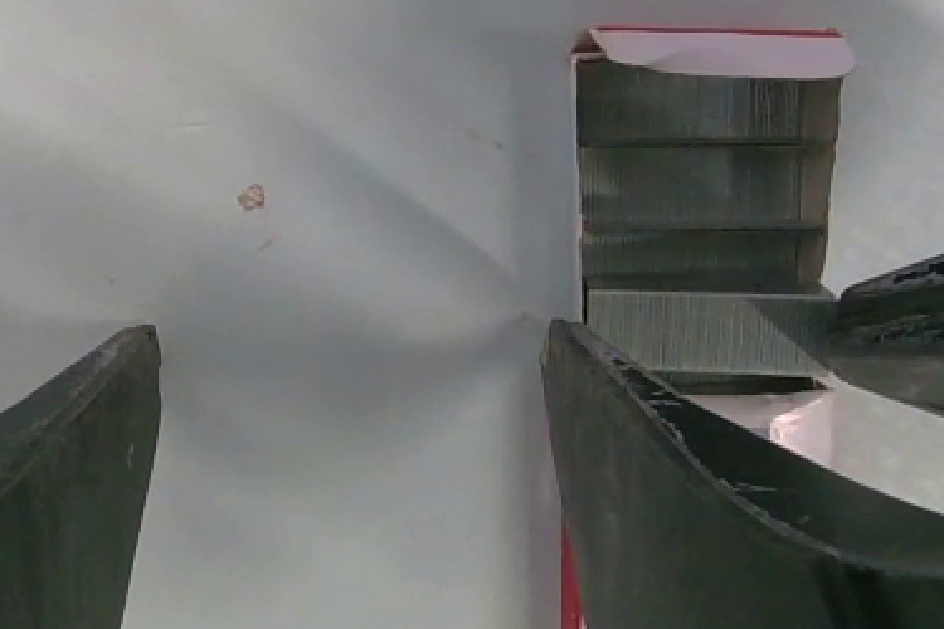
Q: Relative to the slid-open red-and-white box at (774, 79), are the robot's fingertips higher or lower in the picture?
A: lower
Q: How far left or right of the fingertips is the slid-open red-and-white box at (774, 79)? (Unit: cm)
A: 6.3 right
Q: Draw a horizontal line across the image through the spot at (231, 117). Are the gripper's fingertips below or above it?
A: below
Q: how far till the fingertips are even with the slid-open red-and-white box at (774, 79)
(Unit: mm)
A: 30
